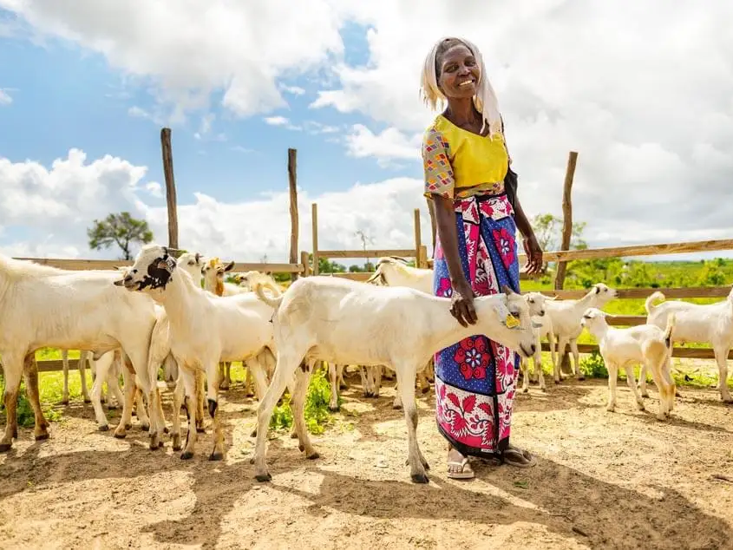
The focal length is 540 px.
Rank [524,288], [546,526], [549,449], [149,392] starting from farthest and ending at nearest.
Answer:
1. [524,288]
2. [149,392]
3. [549,449]
4. [546,526]

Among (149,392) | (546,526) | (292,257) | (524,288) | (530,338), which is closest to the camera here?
(546,526)

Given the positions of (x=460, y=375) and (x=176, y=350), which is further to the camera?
(x=176, y=350)

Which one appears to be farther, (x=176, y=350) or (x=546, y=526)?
(x=176, y=350)

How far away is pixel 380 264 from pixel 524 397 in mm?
3135

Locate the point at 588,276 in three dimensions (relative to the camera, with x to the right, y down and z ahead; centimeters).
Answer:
(1254, 7, 2992)

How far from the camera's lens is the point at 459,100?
4.25 m

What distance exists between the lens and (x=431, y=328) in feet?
13.7

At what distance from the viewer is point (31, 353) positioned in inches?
244

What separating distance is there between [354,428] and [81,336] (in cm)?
321

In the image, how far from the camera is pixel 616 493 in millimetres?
3815

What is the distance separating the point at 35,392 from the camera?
6.24m

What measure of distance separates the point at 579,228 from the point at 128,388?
3912cm

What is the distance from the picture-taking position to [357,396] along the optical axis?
336 inches

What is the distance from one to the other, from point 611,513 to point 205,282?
6149 mm

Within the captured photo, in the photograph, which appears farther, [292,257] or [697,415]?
[292,257]

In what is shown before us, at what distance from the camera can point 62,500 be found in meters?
4.18

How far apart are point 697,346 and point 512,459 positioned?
1111cm

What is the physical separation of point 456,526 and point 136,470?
3133 millimetres

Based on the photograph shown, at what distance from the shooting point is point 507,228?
432 centimetres

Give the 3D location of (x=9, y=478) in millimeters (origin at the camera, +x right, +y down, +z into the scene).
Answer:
(-3145, 1792, 4819)

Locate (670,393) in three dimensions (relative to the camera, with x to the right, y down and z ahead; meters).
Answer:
(3.62, 1.41, 6.29)

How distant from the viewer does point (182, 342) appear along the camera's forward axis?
17.1ft
